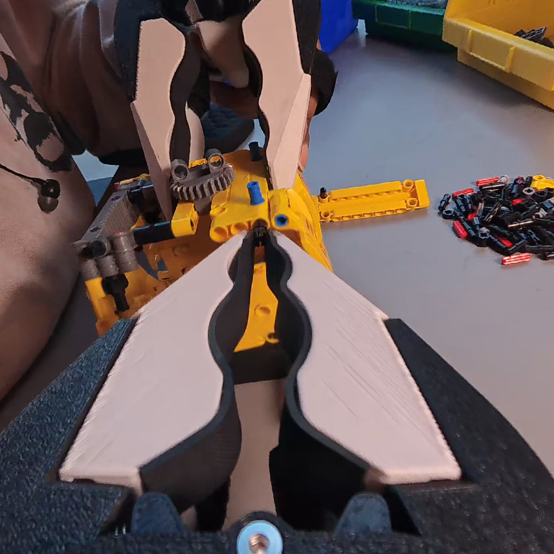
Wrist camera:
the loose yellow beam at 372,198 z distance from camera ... 31.9 centimetres
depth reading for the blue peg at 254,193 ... 16.4 centimetres
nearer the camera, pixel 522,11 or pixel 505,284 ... pixel 505,284
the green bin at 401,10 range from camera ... 56.6 centimetres
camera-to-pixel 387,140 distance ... 40.6 centimetres
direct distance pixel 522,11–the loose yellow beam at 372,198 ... 38.3 centimetres
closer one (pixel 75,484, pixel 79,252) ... pixel 75,484
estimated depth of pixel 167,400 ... 7.5 centimetres
